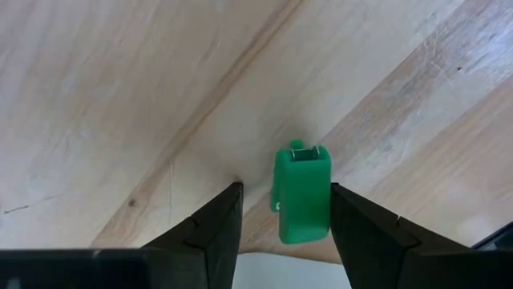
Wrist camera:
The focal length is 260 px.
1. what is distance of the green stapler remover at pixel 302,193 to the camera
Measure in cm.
Looks like 9.1 cm.
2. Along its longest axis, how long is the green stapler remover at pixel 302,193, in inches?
I'd guess 1.5 in.
